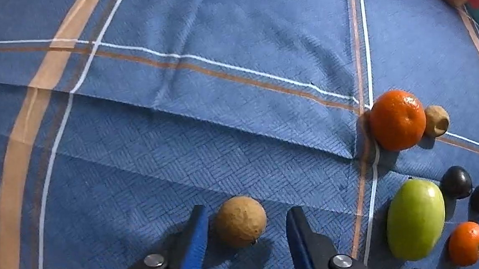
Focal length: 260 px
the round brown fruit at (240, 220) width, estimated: 23 mm
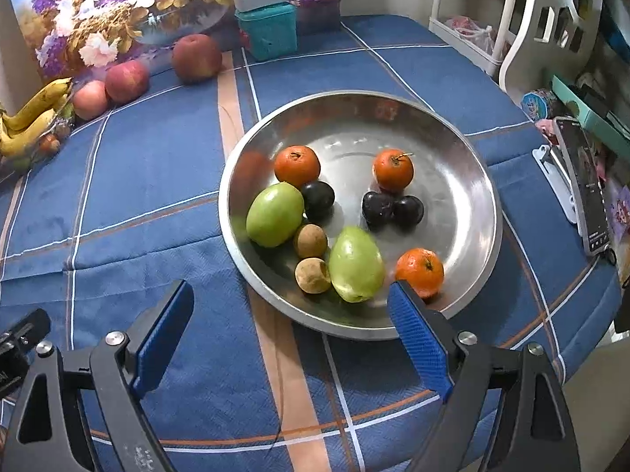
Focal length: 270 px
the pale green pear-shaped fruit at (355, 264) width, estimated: 38 mm
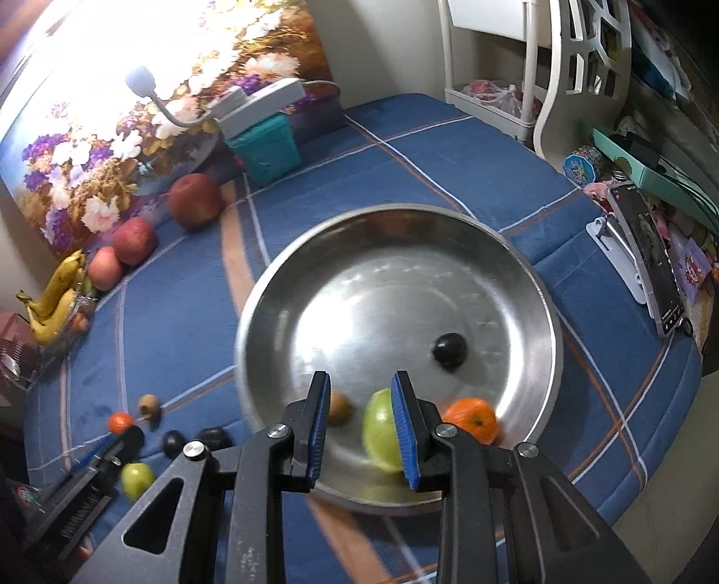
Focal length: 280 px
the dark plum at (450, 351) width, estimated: 25 mm
